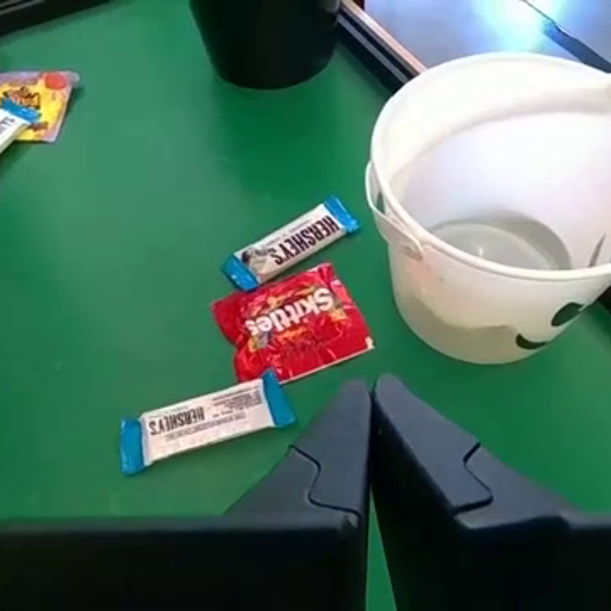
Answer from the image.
If this photo were cropped to just its right half, would most of the white bucket at <532, 167> survive the crop?
yes
If the image centre were the origin and the x-axis pointed left, would the white bucket at <532, 167>'s x value be negative or positive?
negative
